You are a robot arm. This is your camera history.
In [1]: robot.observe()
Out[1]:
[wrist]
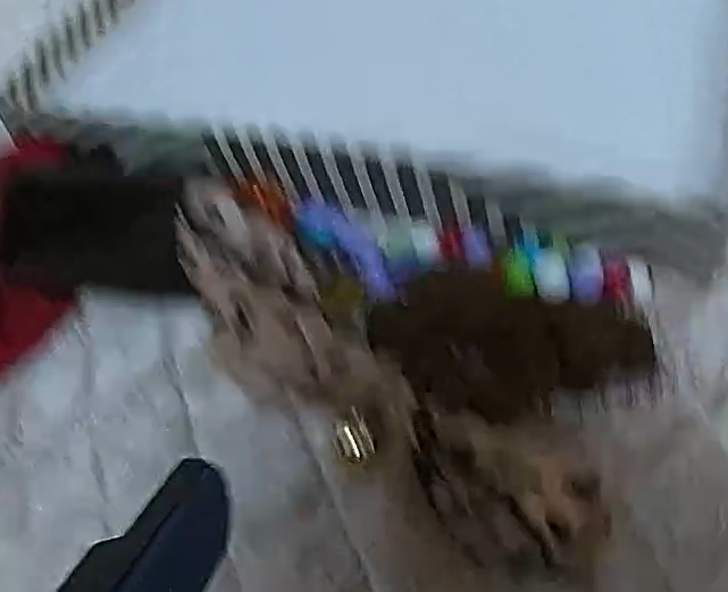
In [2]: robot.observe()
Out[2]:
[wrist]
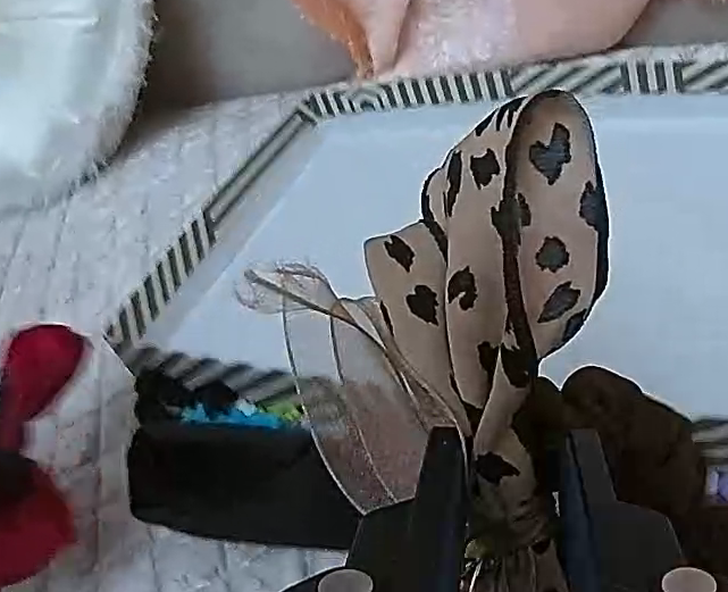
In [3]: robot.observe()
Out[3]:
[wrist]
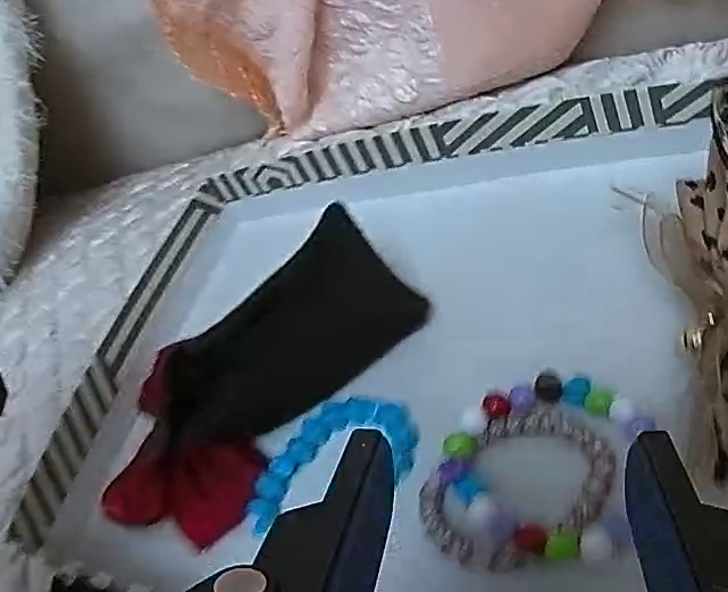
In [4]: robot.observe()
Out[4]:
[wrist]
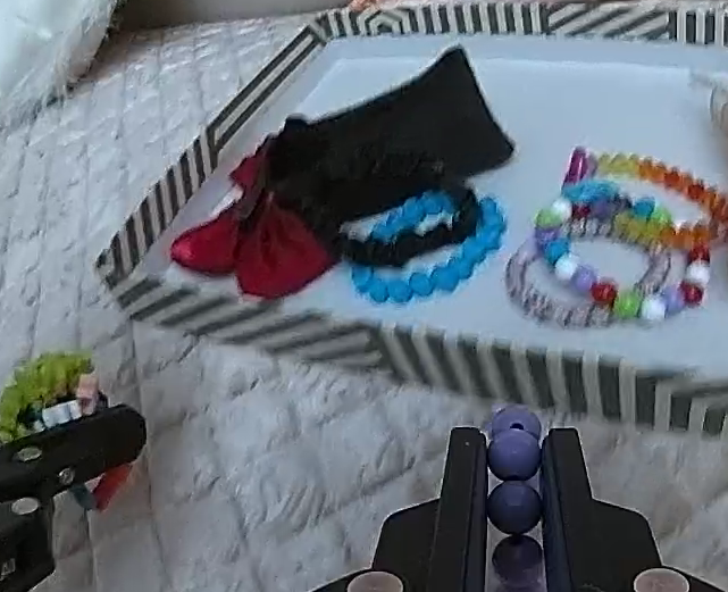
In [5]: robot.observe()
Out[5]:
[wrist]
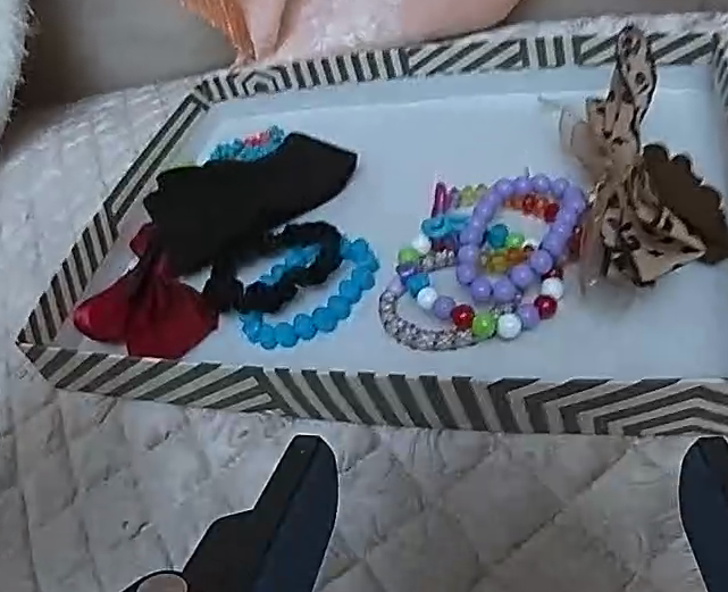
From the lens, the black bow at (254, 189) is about 322 mm away.
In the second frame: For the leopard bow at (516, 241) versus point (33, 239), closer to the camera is the leopard bow at (516, 241).
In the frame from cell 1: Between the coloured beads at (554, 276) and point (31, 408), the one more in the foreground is the coloured beads at (554, 276).
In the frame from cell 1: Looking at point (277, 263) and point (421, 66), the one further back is point (421, 66).
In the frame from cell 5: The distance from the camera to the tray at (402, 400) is 240 mm.
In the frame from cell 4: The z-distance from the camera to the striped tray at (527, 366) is 206 mm.
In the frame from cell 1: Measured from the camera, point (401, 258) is 232 mm away.
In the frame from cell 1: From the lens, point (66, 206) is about 213 mm away.
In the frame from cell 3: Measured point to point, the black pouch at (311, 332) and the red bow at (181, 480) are 81 mm apart.
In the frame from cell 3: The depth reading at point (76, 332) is 434 mm.
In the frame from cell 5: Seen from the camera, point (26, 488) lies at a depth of 297 mm.
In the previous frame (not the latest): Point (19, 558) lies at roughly 138 mm from the camera.
